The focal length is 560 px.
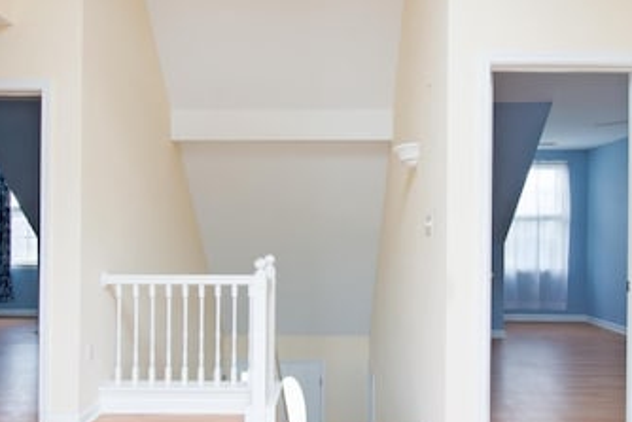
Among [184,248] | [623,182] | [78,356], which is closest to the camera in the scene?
[78,356]

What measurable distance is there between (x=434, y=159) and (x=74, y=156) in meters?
2.19

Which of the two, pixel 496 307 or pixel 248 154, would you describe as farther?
pixel 496 307

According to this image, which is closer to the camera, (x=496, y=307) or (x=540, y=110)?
(x=540, y=110)

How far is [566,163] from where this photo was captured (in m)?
9.06

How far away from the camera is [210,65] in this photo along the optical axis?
489 cm

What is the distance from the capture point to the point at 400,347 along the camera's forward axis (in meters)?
4.56

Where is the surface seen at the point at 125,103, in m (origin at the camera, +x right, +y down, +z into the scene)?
(-1.36, -0.77, 4.19)

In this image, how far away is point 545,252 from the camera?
8.96 m

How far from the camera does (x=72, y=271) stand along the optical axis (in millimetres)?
3522

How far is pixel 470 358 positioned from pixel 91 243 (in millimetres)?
2439

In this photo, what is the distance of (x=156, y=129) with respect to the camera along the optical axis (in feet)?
15.8

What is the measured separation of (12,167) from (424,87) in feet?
12.3

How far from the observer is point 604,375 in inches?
205

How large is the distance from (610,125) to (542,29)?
4.87m

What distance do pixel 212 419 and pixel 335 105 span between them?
9.20 ft

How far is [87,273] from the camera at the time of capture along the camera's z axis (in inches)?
143

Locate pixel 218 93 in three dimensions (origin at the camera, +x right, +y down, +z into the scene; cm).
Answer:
(-84, -102, 504)

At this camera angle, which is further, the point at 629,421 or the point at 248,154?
the point at 248,154

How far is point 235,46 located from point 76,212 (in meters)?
2.00

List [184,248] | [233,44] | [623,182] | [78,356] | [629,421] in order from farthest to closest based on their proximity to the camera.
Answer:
[623,182]
[184,248]
[233,44]
[78,356]
[629,421]

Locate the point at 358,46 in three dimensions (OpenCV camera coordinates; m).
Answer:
(0.37, -1.36, 4.73)

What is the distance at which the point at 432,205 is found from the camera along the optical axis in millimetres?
3343
